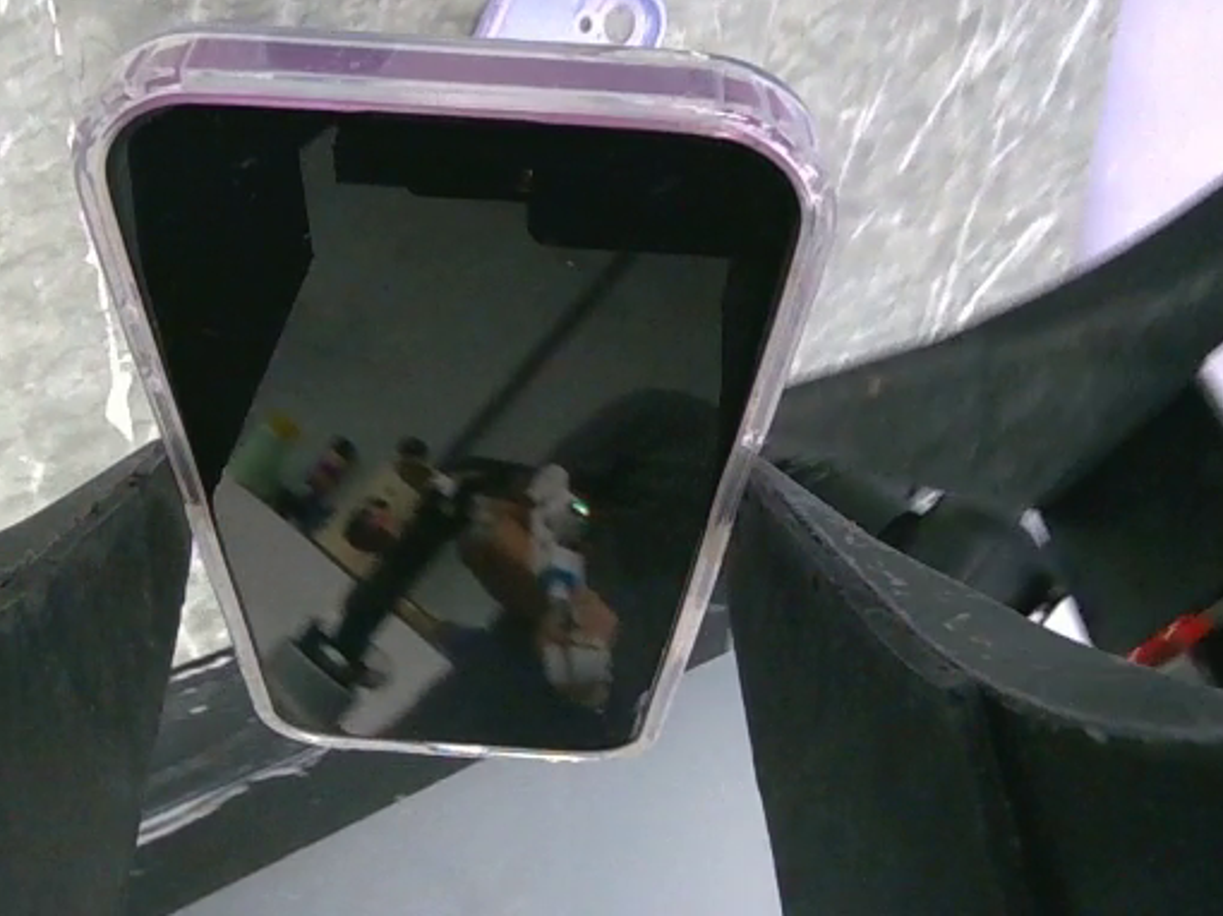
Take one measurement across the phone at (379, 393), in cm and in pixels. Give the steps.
Actual size ≈ 7.2 cm
Endpoints: (143, 382), (773, 412)
Apparent size = √((773 − 143)² + (412 − 382)²) = 631 px
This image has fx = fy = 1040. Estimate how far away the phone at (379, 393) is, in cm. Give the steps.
Depth = focal length × actual size ÷ apparent size = 1040 × 7.2 ÷ 631 = 11.9 cm
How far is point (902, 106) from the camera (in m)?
0.535
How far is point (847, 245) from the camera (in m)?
0.548
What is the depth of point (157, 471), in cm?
12.8
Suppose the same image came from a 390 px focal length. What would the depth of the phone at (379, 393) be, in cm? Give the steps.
Depth = focal length × actual size ÷ apparent size = 390 × 7.2 ÷ 631 = 4.5 cm
